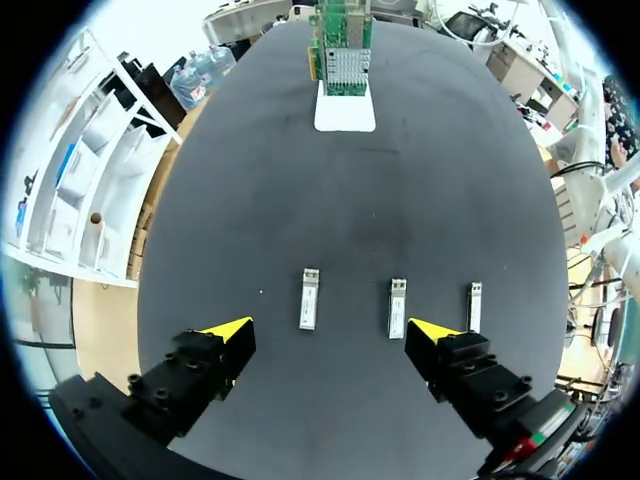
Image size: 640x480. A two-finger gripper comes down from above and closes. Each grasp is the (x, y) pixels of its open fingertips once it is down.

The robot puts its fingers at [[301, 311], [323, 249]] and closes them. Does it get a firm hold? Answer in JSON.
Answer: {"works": false, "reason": "finger_hits_object"}

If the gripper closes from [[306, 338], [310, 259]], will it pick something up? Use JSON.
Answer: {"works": true}

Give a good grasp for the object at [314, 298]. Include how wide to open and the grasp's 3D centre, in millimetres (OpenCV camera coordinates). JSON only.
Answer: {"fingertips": [[303, 340], [318, 257]], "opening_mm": 82, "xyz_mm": [-18, 52, 193]}

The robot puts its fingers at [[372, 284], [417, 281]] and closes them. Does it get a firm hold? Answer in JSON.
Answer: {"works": true}

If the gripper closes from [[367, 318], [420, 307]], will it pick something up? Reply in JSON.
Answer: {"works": true}

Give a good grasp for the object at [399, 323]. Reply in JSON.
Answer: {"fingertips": [[377, 308], [412, 308]]}

